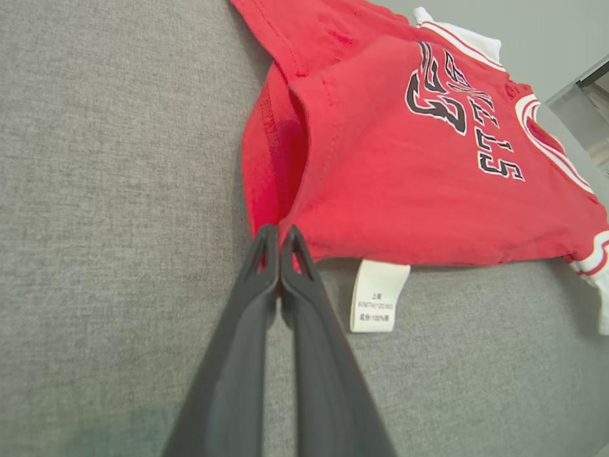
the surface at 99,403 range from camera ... 90 millimetres
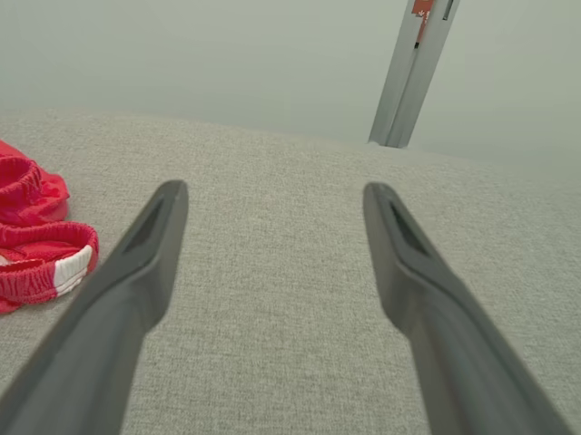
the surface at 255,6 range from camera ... 658 millimetres
